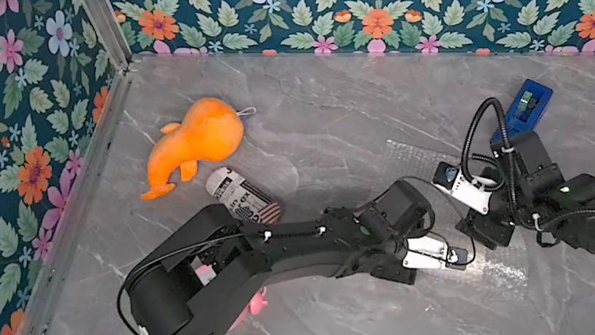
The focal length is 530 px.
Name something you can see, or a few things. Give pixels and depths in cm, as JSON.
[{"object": "orange whale toy", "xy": [212, 131], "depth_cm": 100.5}]
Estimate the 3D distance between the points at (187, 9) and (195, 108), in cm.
25.9
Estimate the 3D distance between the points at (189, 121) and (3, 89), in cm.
30.5
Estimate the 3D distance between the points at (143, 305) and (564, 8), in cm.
102.7
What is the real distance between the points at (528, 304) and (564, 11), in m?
0.639
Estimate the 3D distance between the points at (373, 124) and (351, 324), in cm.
40.5
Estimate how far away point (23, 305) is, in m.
0.917
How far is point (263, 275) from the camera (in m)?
0.483
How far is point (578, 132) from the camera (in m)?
1.097
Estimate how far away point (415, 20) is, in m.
1.193
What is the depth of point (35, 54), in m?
0.960
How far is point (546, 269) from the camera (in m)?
0.913
